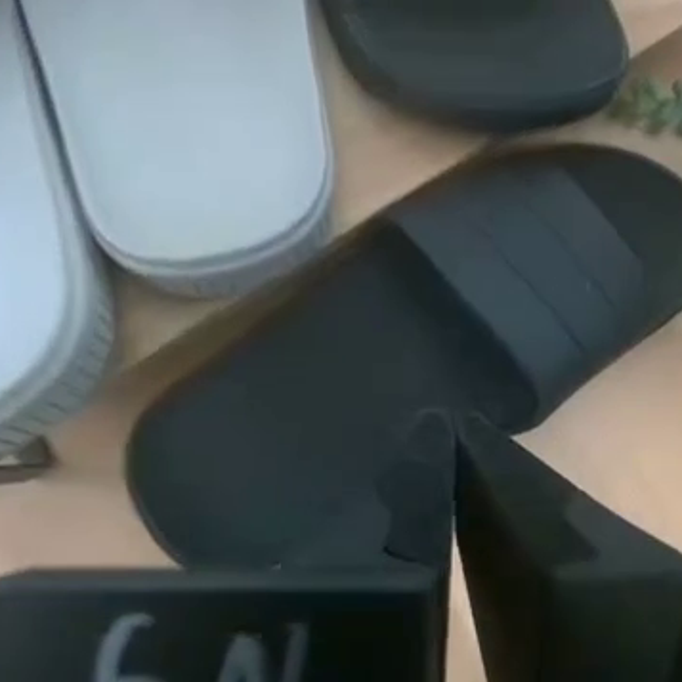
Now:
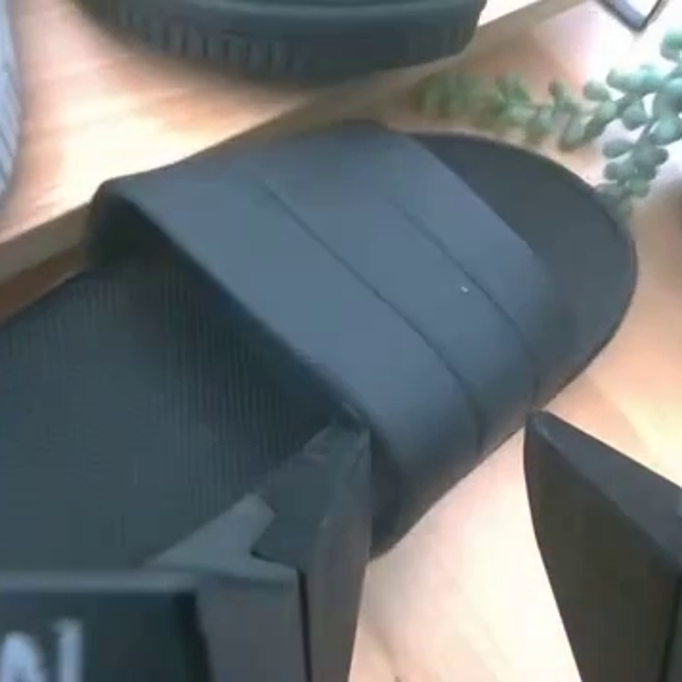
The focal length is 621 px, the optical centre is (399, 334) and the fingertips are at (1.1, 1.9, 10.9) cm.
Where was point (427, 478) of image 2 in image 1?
[553, 395]
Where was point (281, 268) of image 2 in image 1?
[487, 268]
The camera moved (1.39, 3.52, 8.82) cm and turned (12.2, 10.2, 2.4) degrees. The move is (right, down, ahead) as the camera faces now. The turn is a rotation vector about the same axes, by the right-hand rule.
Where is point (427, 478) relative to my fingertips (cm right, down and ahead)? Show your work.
Match in image 1: (553, 395)
Lens distortion: small
Corrected for the turn = (553, 395) rotated by (-12.2, -10.2, -2.4) degrees = (448, 526)
Parallax in y = 526 − 478 = 48 px
Pixels from centre = 526 − 334 = 192 px
Depth = (focal length × move down − pixels from centre × move ahead) / parallax = (621 × 3.52 − 192 × 8.82) / 48 = (2185.92 − 1693.44) / 48 = 492.48 / 48 = 10.3 cm
Right of the camera = (x − centre x) × depth / focal length = (427 − 399) × 10.3 / 621 = 0.5 cm
Down from the camera = (y − centre y) × depth / focal length = (478 − 334) × 10.3 / 621 = 2.4 cm
From the fingertips = (right, down, depth) − fingertips = (0.5, 2.4, 10.3) − (1.1, 1.9, 10.9) = (-0.6, 0.5, -0.6) cm
Between the fingers? yes
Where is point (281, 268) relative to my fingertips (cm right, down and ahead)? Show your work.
Match in image 1: (487, 268)
Lens distortion: small
Corrected for the turn = (487, 268) rotated by (-12.2, -10.2, -2.4) degrees = (375, 400)
Parallax in y = 400 − 268 = 132 px
Pixels from centre = 400 − 334 = 66 px
Depth = (focal length × move down − pixels from centre × move ahead) / parallax = (621 × 3.52 − 66 × 8.82) / 132 = (2185.92 − 582.12) / 132 = 1603.8 / 132 = 12.2 cm
Right of the camera = (x − centre x) × depth / focal length = (281 − 399) × 12.2 / 621 = -2.3 cm
Down from the camera = (y − centre y) × depth / focal length = (268 − 334) × 12.2 / 621 = -1.3 cm
From the fingertips = (right, down, depth) − fingertips = (-2.3, -1.3, 12.2) − (1.1, 1.9, 10.9) = (-3.4, -3.2, 1.3) cm
Between the fingers? no
